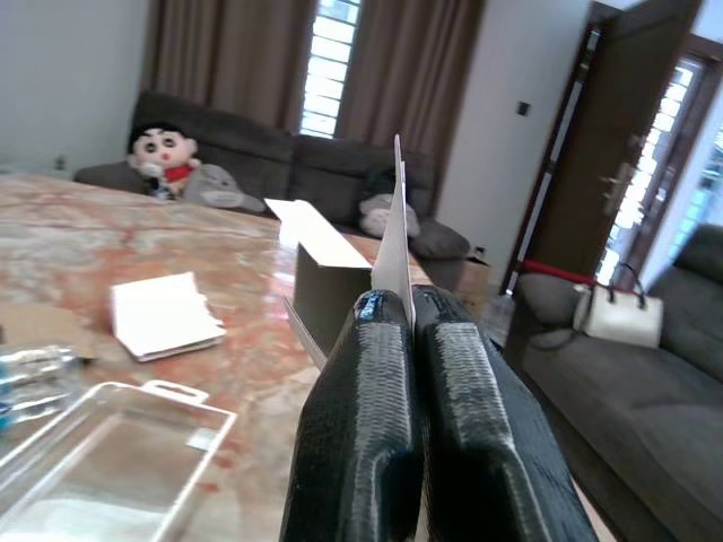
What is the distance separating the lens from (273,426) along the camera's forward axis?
372mm

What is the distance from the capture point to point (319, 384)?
0.07 metres

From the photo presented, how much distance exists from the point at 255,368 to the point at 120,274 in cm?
26.4

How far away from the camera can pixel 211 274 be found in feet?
2.15

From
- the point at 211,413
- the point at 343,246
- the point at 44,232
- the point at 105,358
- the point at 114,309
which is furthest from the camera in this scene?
the point at 44,232

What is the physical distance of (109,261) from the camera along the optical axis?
0.62m

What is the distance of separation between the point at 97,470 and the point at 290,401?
15.8cm

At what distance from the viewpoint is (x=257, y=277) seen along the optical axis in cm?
68.7

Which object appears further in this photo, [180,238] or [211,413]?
[180,238]

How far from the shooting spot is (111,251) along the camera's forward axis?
2.167 feet

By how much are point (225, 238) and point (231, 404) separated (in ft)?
1.68

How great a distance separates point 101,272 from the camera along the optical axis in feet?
1.90

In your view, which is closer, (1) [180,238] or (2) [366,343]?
(2) [366,343]

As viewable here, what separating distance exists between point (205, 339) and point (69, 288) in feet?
0.62

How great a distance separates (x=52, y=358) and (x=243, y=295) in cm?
28.6

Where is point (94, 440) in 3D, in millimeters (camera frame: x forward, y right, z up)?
(313, -183, -117)

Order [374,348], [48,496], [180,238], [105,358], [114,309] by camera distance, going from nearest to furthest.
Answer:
[374,348] < [48,496] < [105,358] < [114,309] < [180,238]

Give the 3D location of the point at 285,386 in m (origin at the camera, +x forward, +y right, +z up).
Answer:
(0.430, -0.072, -0.110)

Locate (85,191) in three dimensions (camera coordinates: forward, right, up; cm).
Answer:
(94.9, -57.6, 16.4)

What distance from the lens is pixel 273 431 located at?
0.37m

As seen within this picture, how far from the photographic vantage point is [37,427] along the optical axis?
0.31 metres

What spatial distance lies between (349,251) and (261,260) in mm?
622
